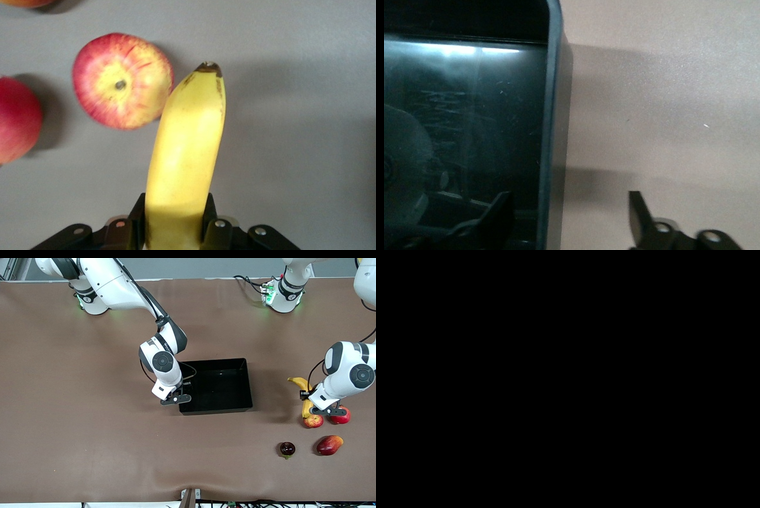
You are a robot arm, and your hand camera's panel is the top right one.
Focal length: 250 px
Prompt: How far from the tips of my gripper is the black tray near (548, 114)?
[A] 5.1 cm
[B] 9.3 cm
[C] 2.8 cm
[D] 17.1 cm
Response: [B] 9.3 cm

